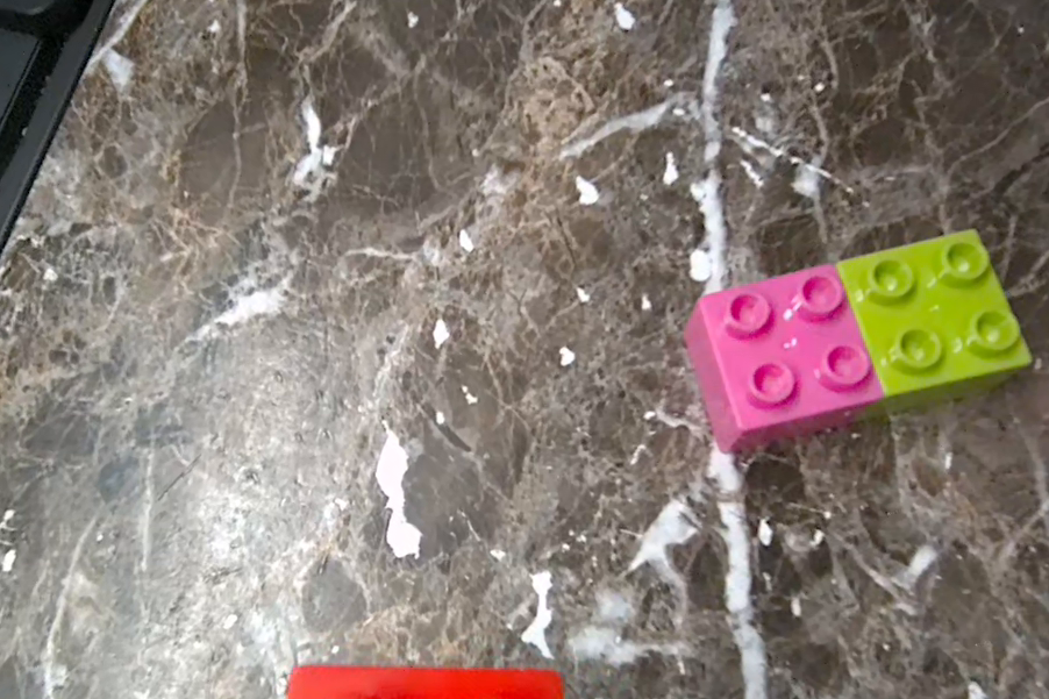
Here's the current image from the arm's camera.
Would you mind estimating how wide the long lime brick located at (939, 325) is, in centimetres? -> 3.1
